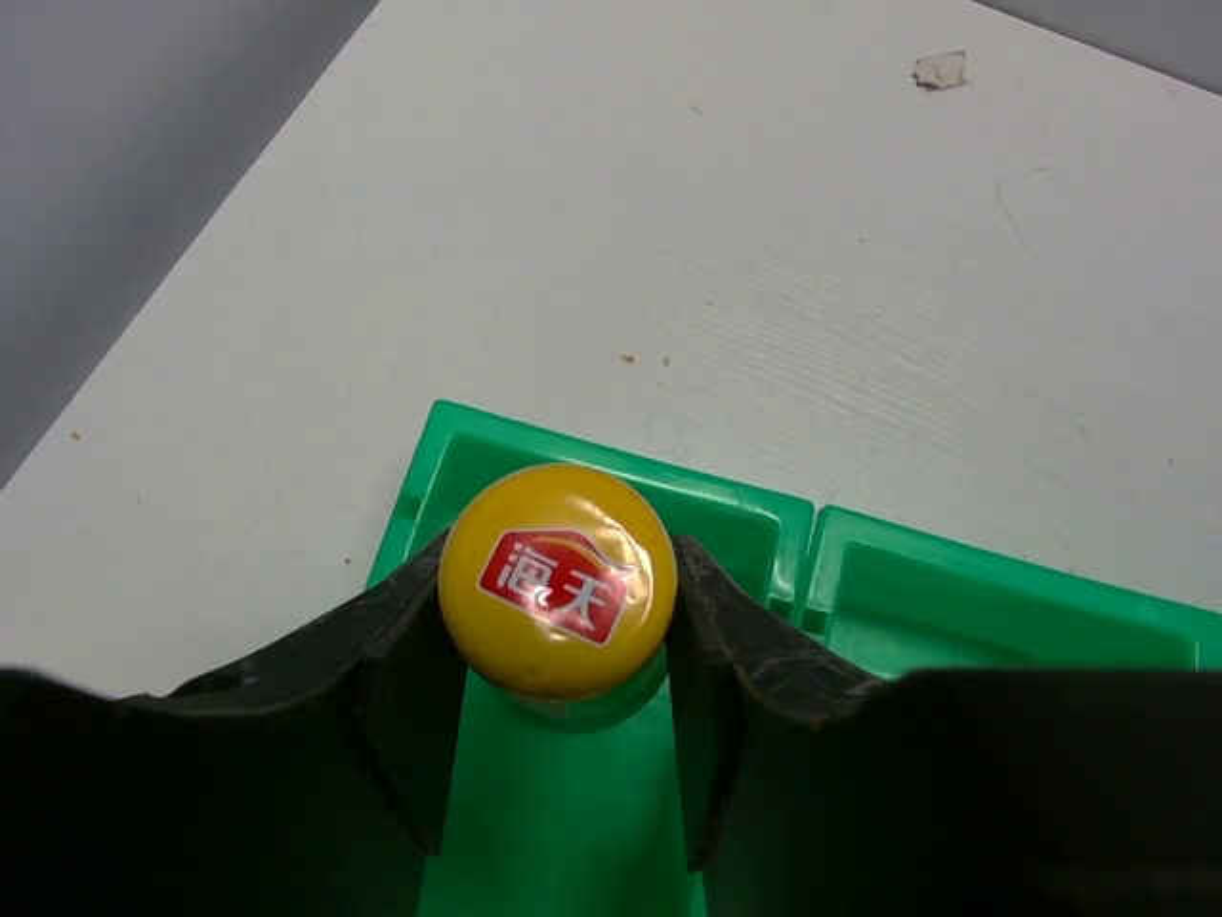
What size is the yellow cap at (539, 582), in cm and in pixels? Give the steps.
Physical span ≈ 3.3 cm
Edge pixels: (440, 582), (674, 582)
Span in the image = 674 − 440 = 234 px
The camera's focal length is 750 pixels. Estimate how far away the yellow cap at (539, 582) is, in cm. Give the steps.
Depth = focal length × physical span ÷ span in the image = 750 × 3.3 ÷ 234 = 10.6 cm
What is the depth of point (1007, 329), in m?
0.325
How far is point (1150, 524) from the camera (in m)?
0.300
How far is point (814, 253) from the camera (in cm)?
33.6
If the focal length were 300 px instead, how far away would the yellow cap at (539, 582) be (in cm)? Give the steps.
Depth = focal length × physical span ÷ span in the image = 300 × 3.3 ÷ 234 = 4.2 cm
